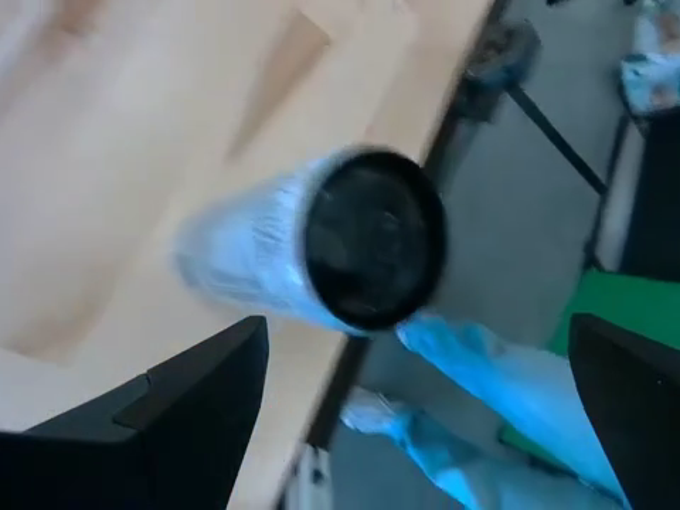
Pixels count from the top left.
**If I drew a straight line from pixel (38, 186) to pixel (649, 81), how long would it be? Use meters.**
Approximately 2.268 m.

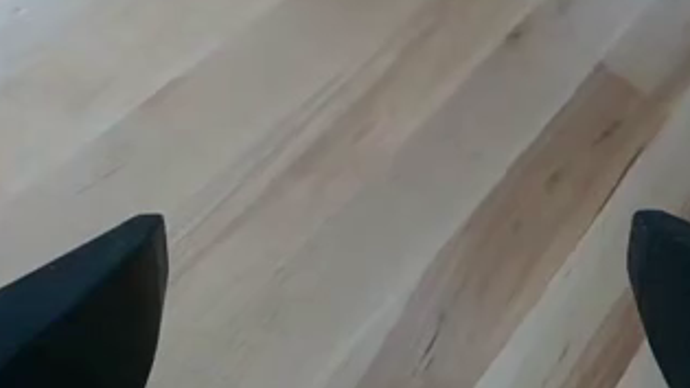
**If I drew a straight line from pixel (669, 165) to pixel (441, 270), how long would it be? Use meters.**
Approximately 0.135 m.

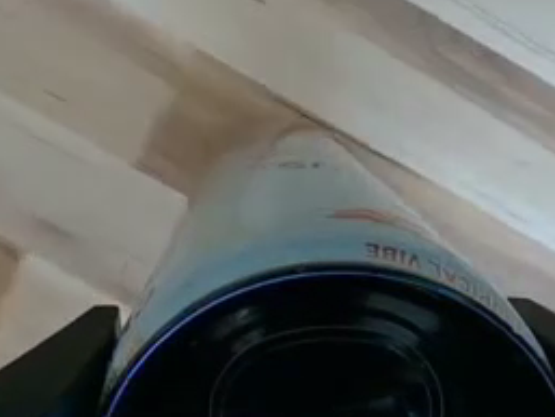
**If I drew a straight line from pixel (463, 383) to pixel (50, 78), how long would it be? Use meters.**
Approximately 0.185 m.

